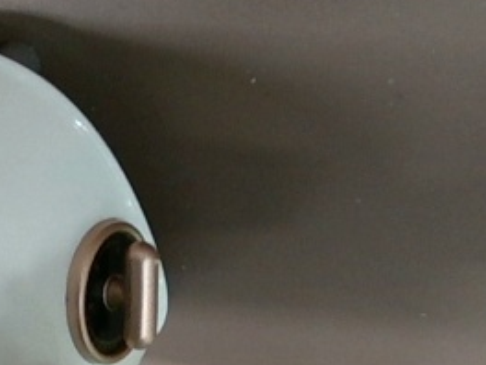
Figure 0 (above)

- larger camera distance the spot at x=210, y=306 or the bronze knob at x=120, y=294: The spot at x=210, y=306.
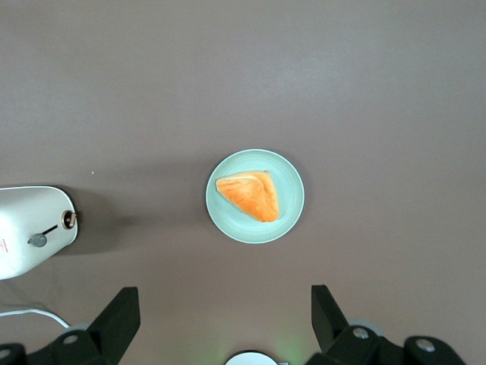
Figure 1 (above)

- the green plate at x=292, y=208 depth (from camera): 611 millimeters.
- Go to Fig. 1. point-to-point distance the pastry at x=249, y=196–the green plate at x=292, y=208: 102 millimeters.
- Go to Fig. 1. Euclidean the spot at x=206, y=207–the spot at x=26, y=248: 321 millimeters.
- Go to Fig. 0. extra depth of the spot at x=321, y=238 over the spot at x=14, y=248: 57 millimeters.
